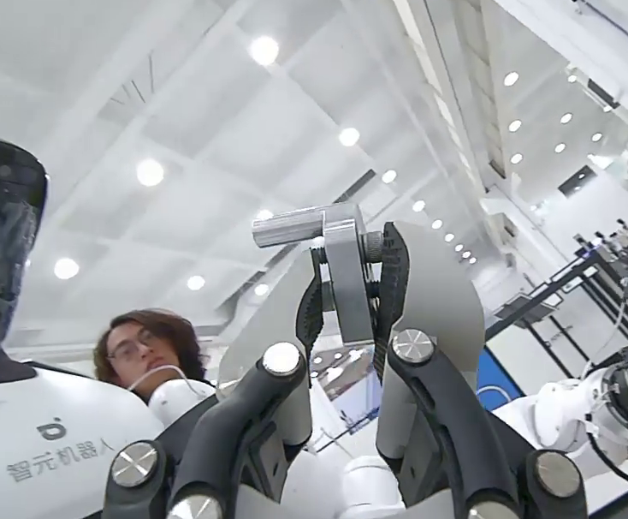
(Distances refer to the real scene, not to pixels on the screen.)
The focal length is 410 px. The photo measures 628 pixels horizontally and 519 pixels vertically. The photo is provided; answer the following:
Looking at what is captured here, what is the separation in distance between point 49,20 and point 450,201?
539.8 cm

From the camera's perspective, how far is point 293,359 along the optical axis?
9.2cm

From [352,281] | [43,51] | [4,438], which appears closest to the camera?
[352,281]

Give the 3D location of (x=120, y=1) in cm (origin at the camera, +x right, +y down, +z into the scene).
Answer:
(-124.0, -162.2, 269.4)

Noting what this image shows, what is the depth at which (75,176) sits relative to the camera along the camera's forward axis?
11.237 feet

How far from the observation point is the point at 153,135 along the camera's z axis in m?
3.501

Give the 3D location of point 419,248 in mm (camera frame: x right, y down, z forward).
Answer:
(27, -2, 110)

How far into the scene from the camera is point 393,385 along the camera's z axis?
8.9 cm

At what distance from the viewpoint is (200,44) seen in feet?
10.234

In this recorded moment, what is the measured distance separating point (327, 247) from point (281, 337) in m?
0.031

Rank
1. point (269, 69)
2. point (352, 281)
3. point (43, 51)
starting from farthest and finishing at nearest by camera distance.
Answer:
point (269, 69), point (43, 51), point (352, 281)

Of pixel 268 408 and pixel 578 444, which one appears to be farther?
pixel 578 444

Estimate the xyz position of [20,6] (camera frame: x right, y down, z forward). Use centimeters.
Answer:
(-170.4, -145.3, 247.4)

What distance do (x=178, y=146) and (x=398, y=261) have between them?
12.684ft

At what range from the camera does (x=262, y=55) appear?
3413 millimetres

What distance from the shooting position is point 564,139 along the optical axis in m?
5.723

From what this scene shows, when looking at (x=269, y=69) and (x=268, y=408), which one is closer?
(x=268, y=408)

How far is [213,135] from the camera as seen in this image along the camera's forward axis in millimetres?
3761

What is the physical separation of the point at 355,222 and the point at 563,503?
8.3 cm

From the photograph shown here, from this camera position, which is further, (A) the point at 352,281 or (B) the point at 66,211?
(B) the point at 66,211

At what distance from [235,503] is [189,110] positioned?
3767mm

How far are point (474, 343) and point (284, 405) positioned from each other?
46mm

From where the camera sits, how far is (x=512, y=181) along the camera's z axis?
20.228 ft
